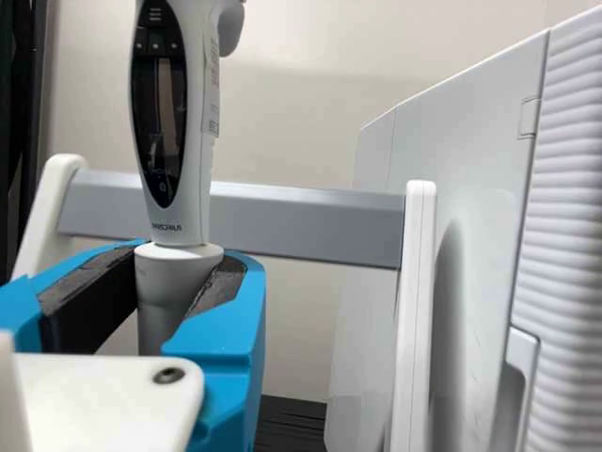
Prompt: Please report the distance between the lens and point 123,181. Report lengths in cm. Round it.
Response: 31 centimeters

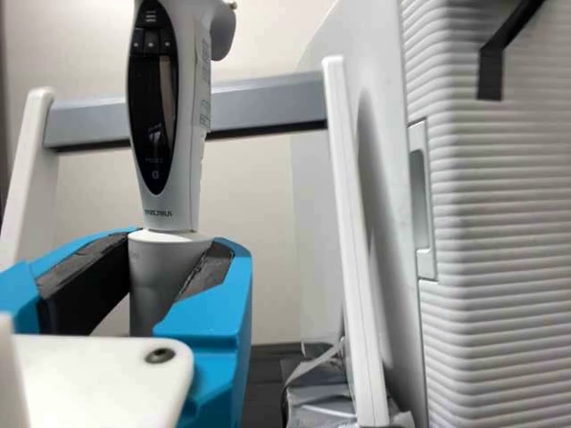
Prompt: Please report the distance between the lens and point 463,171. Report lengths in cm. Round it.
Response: 25 centimeters

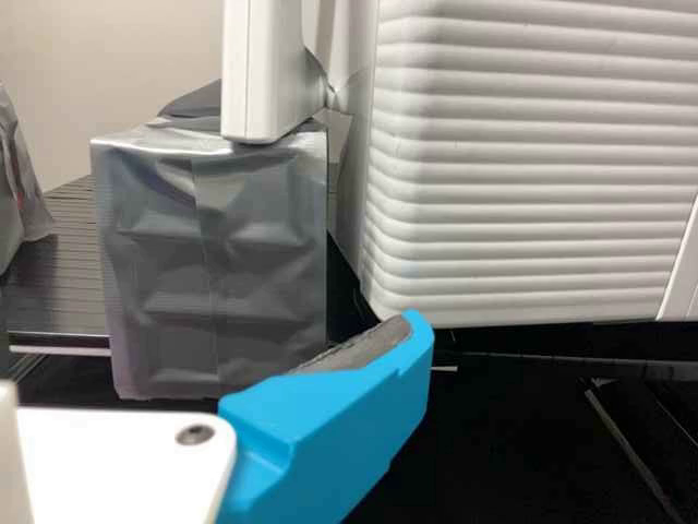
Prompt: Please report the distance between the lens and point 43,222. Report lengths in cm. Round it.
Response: 42 centimeters

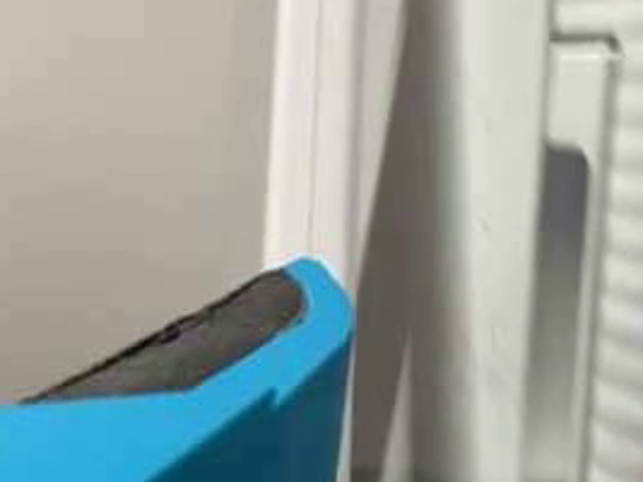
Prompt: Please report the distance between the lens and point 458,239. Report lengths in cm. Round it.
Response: 25 centimeters

